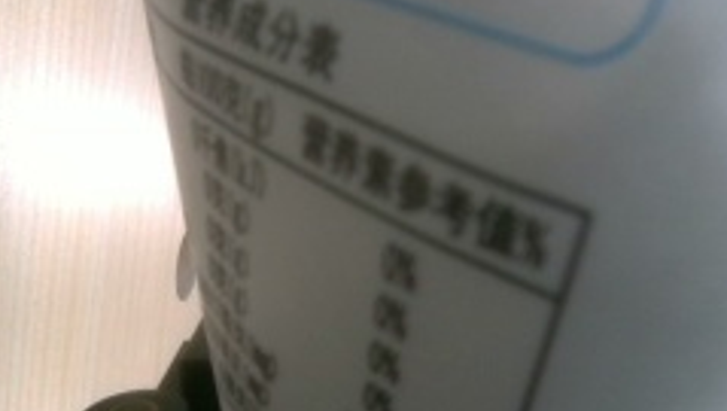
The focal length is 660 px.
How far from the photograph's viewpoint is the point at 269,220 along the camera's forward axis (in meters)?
0.058

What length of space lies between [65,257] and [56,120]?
5.5 centimetres

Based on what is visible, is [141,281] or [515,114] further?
[141,281]

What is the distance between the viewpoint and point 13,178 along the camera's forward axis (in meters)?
0.227

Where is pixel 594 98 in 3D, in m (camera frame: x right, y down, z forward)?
(0.015, -0.007, 0.045)

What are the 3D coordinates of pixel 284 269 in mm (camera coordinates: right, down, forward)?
(-7, 6, 59)

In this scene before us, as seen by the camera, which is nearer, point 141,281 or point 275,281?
point 275,281

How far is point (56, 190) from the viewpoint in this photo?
0.256 metres

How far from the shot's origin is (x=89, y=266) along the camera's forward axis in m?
0.290

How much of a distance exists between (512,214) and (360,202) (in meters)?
0.012

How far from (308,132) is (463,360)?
0.072 ft

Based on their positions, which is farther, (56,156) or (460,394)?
(56,156)

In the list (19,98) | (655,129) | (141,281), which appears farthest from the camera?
(141,281)

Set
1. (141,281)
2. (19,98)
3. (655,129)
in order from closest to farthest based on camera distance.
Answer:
1. (655,129)
2. (19,98)
3. (141,281)

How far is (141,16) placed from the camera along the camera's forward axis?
12.88 inches

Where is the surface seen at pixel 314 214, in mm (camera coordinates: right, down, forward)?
(-4, 1, 55)

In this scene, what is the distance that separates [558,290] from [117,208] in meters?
0.298

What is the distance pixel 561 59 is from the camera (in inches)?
1.76

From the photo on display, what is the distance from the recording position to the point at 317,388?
0.061 meters

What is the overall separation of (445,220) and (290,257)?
15 millimetres

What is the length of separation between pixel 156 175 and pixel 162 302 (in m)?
0.080

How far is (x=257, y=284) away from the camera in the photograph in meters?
0.062

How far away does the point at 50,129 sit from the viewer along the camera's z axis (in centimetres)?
24.8
